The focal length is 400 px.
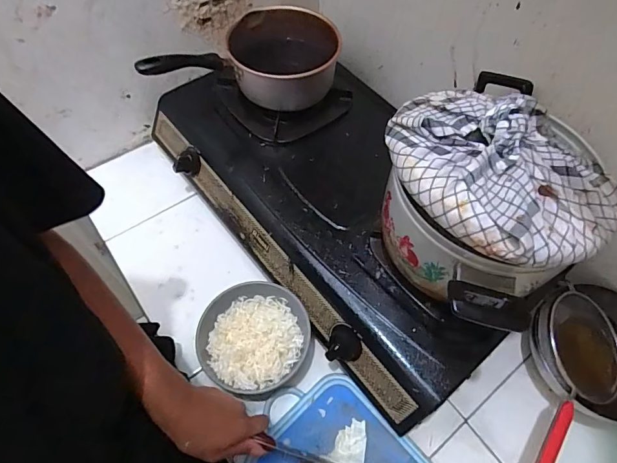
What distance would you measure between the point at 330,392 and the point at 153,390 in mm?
246

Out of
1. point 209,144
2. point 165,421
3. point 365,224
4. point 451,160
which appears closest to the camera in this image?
point 451,160

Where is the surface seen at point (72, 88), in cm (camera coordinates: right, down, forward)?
(-38.2, -23.2, 67.3)

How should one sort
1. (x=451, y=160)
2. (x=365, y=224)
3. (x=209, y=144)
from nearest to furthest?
1. (x=451, y=160)
2. (x=365, y=224)
3. (x=209, y=144)

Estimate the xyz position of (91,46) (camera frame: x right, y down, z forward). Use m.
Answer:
(-0.341, -0.291, 0.652)

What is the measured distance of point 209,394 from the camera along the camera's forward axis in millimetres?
501

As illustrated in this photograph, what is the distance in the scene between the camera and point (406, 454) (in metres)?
0.541

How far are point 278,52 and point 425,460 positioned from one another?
0.697m

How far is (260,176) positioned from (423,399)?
411 millimetres

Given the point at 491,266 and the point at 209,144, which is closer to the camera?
the point at 491,266

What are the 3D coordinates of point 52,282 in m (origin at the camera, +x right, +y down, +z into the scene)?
(-0.259, 0.052, 0.422)

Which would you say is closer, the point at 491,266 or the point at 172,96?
the point at 491,266

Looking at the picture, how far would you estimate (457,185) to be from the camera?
36.3cm

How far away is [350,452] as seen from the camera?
21.15 inches

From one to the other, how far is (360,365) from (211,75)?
572mm

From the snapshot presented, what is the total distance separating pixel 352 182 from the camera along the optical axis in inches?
25.86

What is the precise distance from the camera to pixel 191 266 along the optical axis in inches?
28.08

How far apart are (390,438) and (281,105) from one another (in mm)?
548

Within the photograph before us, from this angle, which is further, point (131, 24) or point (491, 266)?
point (131, 24)

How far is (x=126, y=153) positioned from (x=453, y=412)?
76.6 cm

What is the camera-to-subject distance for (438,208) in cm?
36.2

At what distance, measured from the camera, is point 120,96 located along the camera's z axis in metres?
0.737

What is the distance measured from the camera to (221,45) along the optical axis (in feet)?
2.532
